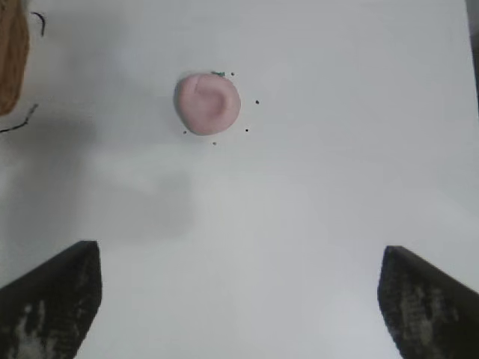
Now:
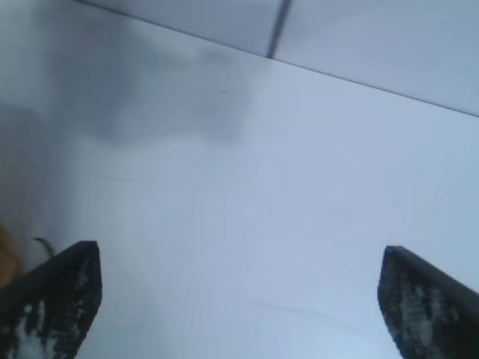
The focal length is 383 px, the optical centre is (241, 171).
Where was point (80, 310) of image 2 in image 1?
on the gripper
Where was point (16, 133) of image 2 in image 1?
out of view
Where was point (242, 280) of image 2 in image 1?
[232, 10]
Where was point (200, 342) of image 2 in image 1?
[203, 57]
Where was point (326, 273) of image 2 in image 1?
out of view
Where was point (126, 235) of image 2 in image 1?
out of view
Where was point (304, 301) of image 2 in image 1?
[281, 21]
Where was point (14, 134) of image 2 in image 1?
out of view
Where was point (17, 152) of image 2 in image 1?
out of view
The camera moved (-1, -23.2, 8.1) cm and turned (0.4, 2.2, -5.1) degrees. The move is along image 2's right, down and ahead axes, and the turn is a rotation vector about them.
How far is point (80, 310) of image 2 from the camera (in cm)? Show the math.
In image 1: it moves with the camera, so can't triangulate
Estimated depth ≈ 10.6 cm
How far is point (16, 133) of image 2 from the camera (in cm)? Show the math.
In image 1: out of view, so can't triangulate
Estimated depth ≈ 29.2 cm
